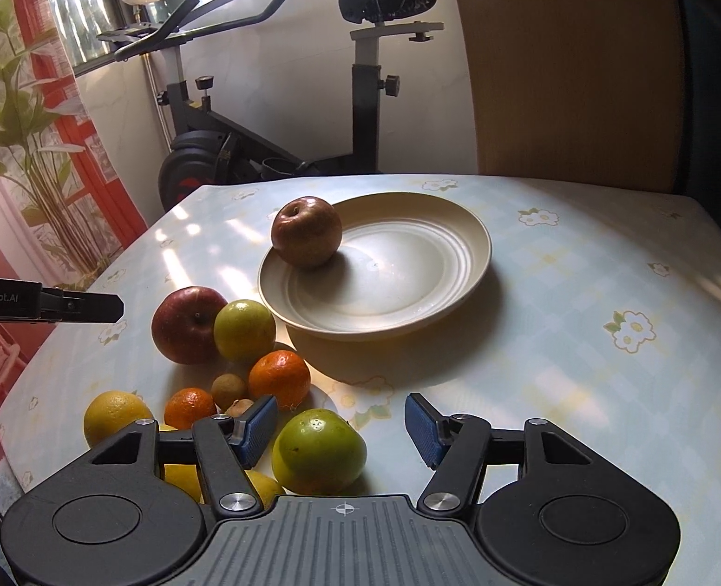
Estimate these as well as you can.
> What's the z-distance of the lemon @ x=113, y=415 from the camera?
Roughly 17.4 cm.
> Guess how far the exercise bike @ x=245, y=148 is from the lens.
Approximately 92.0 cm.
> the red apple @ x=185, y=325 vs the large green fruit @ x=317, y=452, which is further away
The red apple.
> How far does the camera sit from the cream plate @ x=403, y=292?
Its depth is about 27.7 cm.
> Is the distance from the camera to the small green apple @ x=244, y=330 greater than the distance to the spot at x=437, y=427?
yes
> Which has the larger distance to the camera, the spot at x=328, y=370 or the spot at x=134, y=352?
The spot at x=134, y=352 sits farther back.
